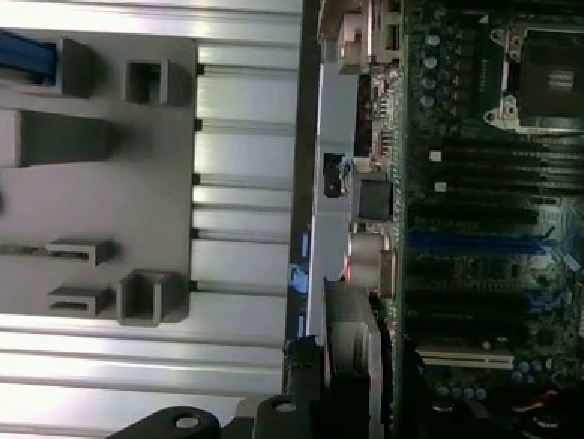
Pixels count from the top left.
Question: So how far away from us is pixel (556,200) in this picture?
Answer: About 403 mm.

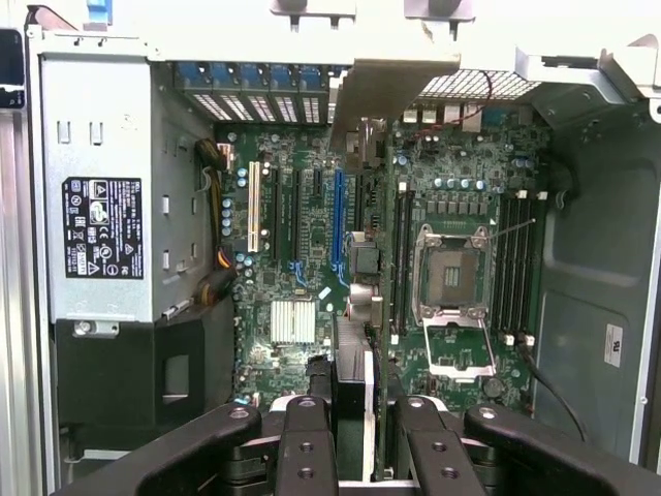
Question: So how far away from us is the open processor socket at (452,271) in this picture?
Answer: About 406 mm.

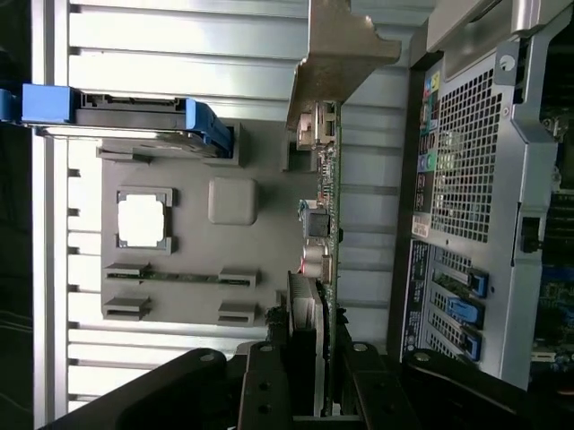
Question: So how far away from us is pixel (306,289) in this picture?
Answer: About 138 mm.

